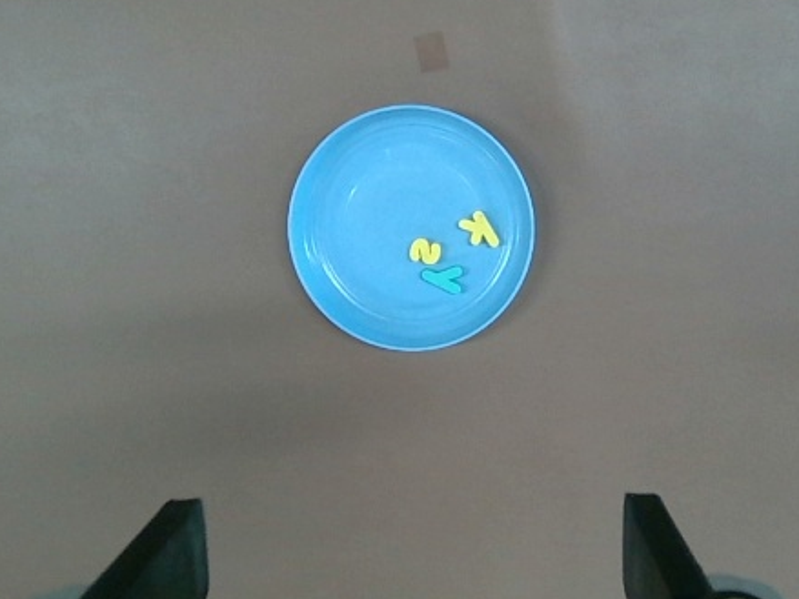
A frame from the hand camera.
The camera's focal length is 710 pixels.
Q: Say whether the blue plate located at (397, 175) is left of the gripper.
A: Yes
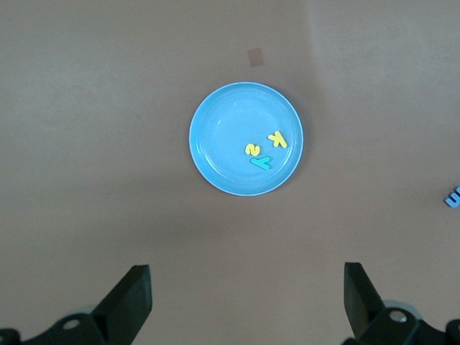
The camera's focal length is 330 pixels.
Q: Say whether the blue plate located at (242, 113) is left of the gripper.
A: Yes
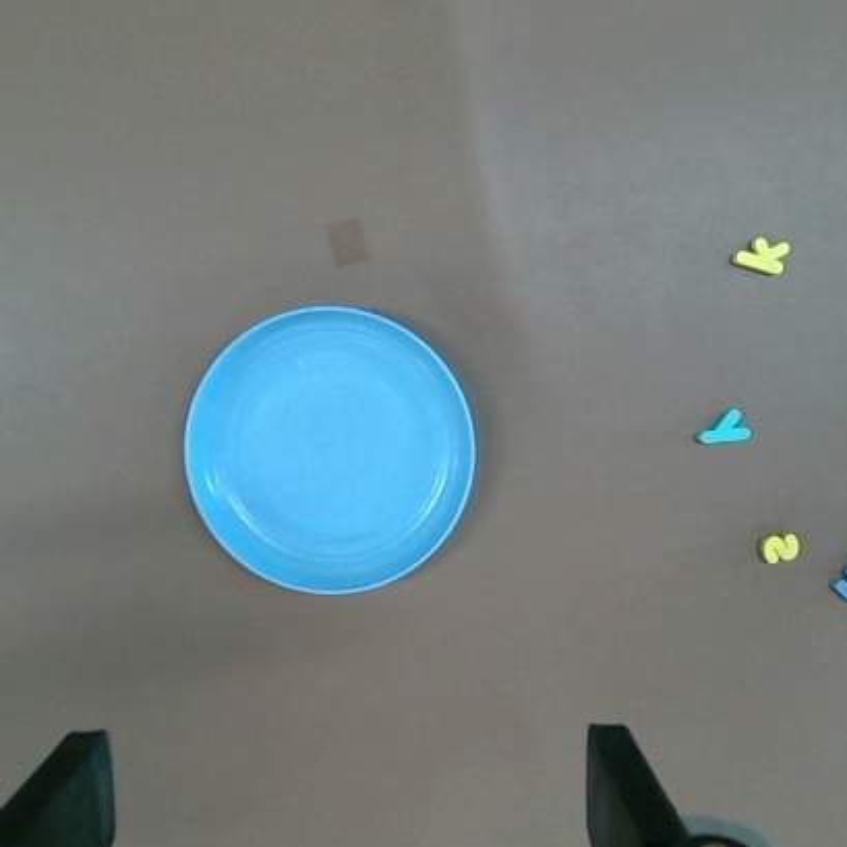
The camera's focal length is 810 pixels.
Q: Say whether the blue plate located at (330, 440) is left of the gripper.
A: Yes
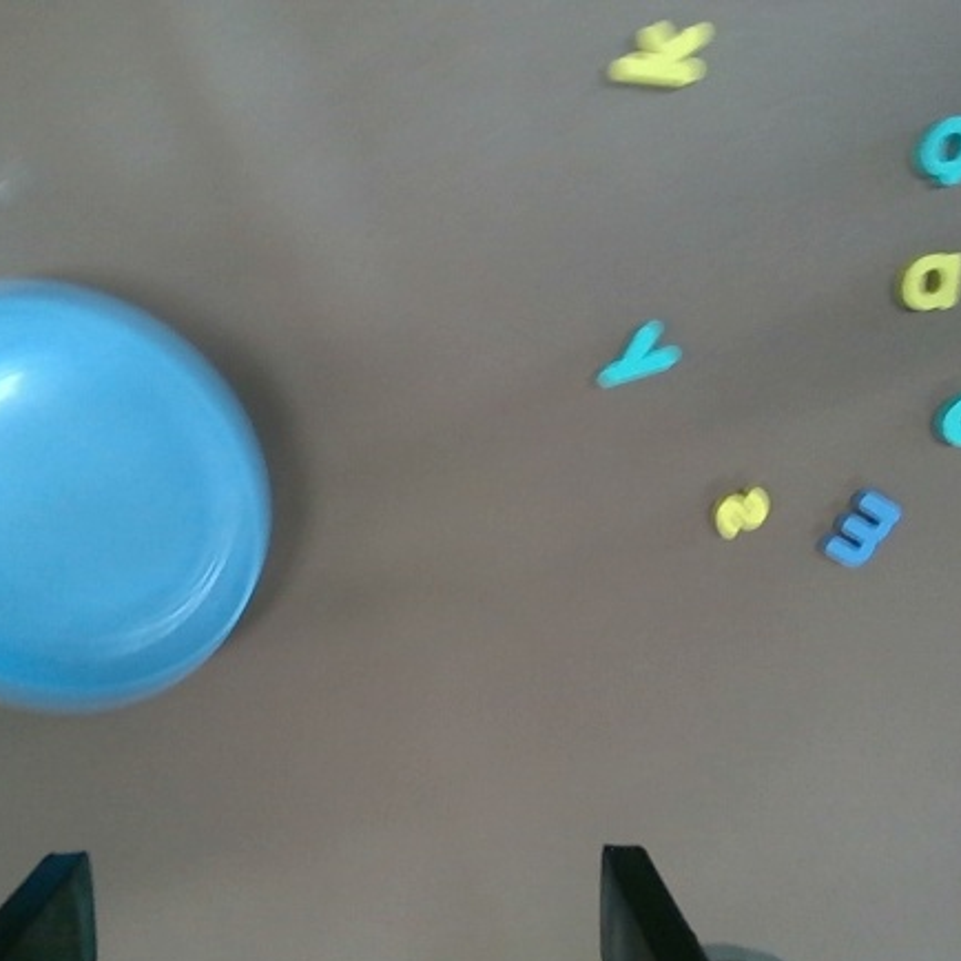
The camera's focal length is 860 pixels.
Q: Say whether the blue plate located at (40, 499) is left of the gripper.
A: Yes
